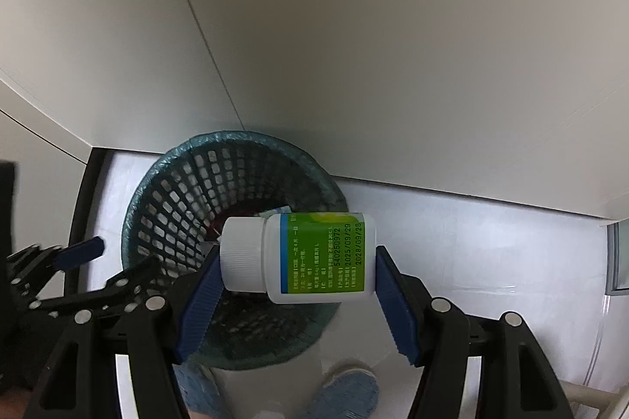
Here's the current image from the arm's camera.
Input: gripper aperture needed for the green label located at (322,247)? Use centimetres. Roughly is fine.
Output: 3 cm
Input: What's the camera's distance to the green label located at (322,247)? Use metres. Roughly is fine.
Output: 0.10 m
